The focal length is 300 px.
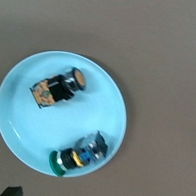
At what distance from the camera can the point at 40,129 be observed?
45.3 cm

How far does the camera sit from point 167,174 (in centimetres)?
44.1

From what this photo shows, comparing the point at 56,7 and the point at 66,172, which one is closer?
the point at 56,7

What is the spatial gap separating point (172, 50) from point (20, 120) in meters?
0.244

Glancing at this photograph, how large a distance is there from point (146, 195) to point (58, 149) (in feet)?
0.496

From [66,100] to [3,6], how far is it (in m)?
0.156

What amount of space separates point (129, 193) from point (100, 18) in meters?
0.265

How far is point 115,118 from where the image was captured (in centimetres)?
42.6

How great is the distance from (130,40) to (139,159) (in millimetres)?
175

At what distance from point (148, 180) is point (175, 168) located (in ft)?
0.150

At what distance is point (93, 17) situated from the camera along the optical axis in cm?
39.8

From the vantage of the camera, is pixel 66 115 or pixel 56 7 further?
pixel 66 115

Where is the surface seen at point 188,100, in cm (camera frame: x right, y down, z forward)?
(12.7, 0.3, 40.6)

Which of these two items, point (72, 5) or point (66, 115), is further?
point (66, 115)

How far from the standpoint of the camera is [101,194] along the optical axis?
468 millimetres

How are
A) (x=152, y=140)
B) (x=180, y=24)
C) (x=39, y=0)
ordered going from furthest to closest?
(x=152, y=140) → (x=39, y=0) → (x=180, y=24)

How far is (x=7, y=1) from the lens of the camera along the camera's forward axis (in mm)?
412

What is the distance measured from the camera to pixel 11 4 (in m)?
0.413

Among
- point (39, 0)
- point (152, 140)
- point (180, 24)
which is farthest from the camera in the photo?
point (152, 140)

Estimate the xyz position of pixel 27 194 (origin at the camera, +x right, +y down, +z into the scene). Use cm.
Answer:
(-11.0, 15.2, 49.0)

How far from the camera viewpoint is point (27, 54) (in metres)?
0.428

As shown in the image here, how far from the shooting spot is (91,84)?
0.421 metres

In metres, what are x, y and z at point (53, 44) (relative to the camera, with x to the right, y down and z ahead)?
(-0.062, -0.075, 0.418)
